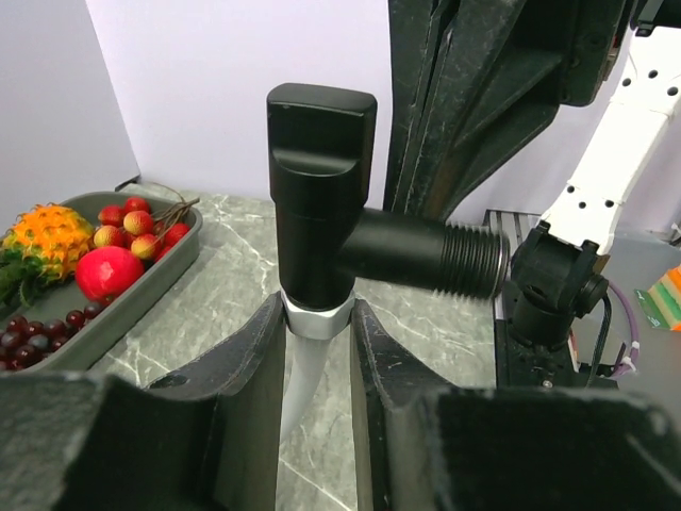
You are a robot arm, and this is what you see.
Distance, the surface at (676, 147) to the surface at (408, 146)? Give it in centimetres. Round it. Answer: About 70 cm apart.
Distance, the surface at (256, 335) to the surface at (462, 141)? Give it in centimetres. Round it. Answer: About 8 cm apart.
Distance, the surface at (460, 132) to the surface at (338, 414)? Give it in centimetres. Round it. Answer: About 37 cm apart.
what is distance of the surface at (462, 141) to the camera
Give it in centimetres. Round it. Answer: I'd say 12 cm.
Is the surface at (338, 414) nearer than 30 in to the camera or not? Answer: yes
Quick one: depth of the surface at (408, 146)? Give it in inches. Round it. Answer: 5 in.
